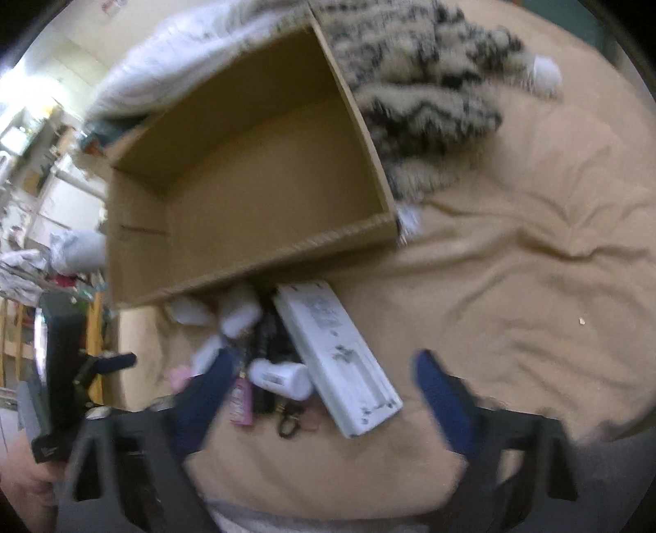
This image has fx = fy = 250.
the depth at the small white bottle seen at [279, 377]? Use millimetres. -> 169 millimetres.
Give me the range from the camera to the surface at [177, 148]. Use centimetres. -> 23.5 centimetres.
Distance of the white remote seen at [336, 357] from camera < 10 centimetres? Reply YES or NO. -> NO.
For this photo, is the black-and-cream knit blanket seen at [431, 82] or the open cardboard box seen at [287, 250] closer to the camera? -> The open cardboard box.
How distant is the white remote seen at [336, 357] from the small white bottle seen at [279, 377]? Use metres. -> 0.045 metres.
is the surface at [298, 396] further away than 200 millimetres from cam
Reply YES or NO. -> NO.
